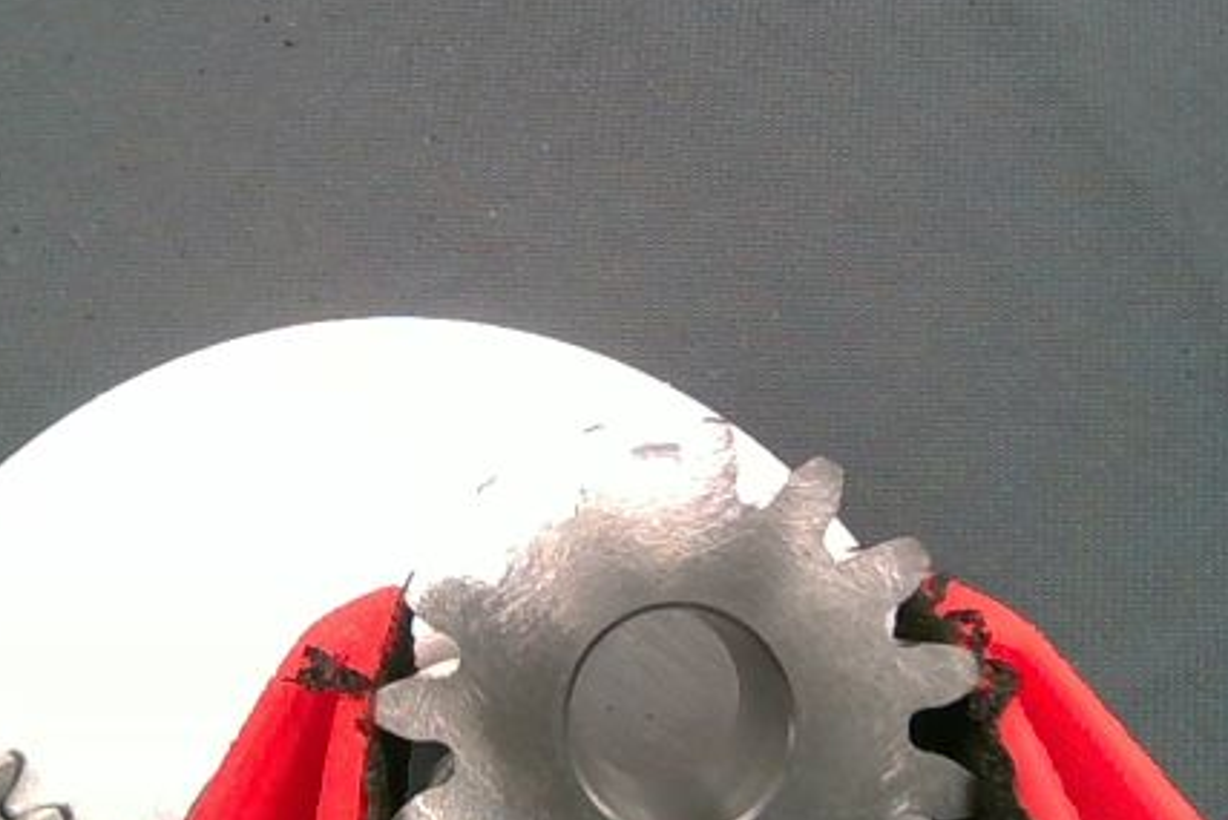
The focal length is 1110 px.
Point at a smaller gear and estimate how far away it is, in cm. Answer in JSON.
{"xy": [683, 763], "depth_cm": 7.7}
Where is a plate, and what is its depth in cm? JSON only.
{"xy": [208, 516], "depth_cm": 12.6}
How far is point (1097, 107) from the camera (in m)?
0.144
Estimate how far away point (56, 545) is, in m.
0.126
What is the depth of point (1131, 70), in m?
0.144
